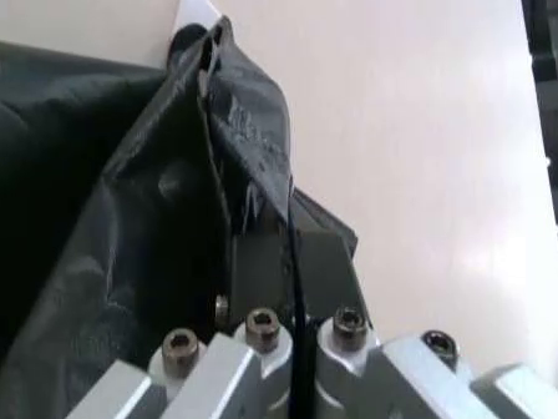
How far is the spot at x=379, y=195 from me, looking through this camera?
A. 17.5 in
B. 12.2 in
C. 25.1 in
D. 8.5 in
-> C. 25.1 in
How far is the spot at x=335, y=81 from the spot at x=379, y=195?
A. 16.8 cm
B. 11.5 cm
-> A. 16.8 cm
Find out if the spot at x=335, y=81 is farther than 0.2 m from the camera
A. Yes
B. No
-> A. Yes
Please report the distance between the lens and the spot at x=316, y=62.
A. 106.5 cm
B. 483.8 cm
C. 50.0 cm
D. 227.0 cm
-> C. 50.0 cm
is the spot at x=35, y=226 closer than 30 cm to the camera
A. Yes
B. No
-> A. Yes
